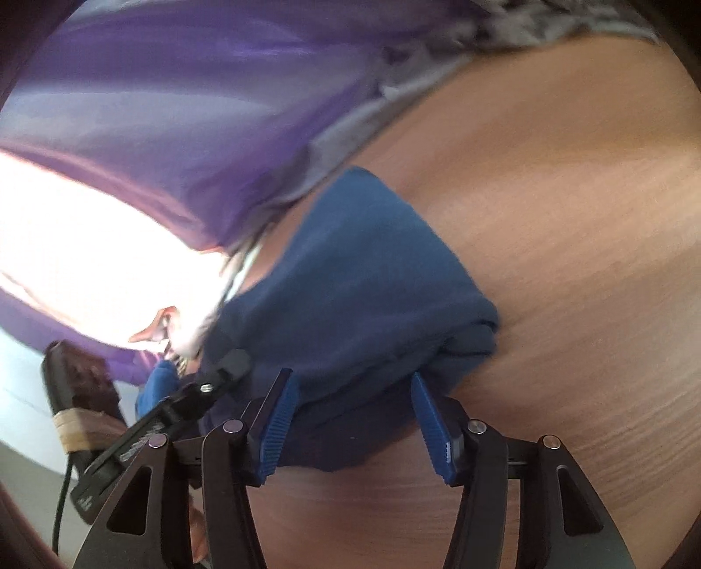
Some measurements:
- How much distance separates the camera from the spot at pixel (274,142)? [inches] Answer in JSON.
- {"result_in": 10.6}
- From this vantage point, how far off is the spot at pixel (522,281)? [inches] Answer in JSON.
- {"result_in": 4.7}
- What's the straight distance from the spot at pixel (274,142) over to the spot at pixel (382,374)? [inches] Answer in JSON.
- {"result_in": 11.1}
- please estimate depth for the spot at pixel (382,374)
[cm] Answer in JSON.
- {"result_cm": 12.8}
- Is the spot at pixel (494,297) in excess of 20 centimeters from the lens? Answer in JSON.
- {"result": false}
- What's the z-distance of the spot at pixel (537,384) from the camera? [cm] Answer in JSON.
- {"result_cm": 10.0}
